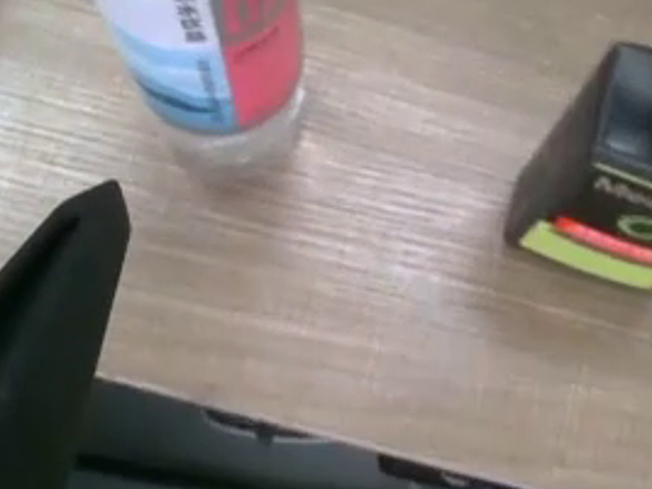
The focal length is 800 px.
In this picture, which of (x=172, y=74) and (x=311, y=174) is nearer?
(x=172, y=74)

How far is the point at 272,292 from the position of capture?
0.303 metres

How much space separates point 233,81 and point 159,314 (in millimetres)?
105

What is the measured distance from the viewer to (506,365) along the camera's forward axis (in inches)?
11.81

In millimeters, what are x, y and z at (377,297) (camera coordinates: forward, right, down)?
(304, 21, 20)

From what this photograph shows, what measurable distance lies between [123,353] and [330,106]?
12.5 cm

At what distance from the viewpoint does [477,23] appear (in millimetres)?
333

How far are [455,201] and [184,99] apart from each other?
4.82 inches

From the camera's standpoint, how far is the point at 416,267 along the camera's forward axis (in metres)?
0.308

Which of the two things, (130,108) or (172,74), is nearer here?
(172,74)

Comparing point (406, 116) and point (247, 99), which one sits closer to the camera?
point (247, 99)

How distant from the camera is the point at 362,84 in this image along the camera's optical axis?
1.065ft

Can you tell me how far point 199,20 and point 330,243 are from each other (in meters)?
0.129

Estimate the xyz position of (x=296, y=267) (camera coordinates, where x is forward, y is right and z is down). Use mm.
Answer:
(306, -10, 9)

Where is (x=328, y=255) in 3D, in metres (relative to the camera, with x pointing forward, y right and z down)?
(0.308, 0.002, 0.004)

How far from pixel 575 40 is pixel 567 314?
118mm

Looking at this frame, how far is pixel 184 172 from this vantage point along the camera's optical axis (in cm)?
31.2

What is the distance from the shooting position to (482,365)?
11.80 inches

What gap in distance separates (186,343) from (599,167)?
6.33 inches

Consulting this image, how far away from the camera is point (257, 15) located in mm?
207

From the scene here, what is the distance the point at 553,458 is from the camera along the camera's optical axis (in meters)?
0.292
